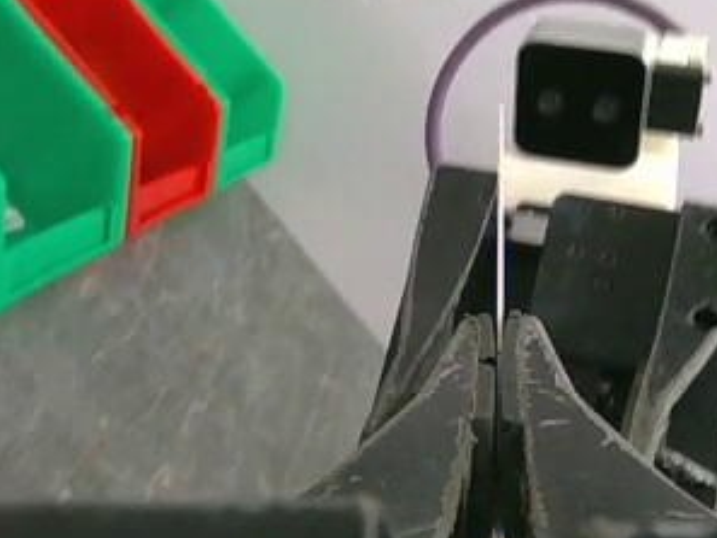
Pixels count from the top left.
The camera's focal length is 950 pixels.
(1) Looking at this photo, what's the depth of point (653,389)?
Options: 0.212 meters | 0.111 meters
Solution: 0.212 meters
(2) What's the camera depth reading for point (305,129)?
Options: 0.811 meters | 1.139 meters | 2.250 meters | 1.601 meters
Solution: 0.811 meters
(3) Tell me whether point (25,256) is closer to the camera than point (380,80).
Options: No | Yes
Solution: Yes
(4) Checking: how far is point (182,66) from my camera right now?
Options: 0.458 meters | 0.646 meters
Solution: 0.646 meters
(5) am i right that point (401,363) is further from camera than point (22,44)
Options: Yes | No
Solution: No
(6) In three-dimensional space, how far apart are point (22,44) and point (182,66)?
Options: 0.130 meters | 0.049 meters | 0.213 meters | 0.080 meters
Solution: 0.130 meters
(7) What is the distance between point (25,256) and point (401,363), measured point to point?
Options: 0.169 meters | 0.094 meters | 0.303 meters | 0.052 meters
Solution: 0.303 meters
